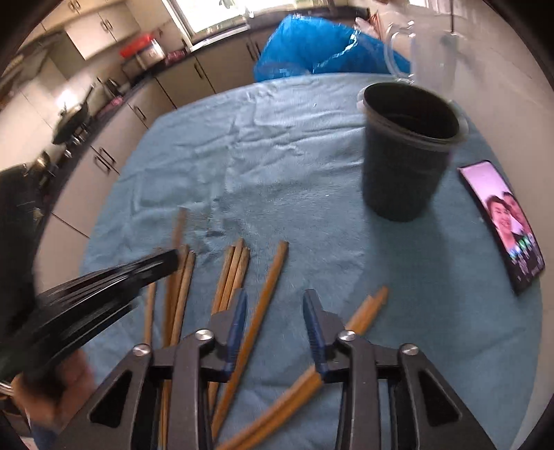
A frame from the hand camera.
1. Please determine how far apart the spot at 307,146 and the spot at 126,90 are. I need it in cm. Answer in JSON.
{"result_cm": 170}
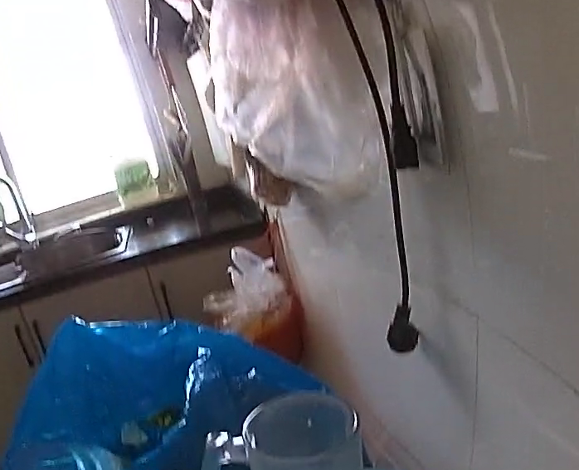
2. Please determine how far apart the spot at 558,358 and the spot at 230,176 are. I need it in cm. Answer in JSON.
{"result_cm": 153}
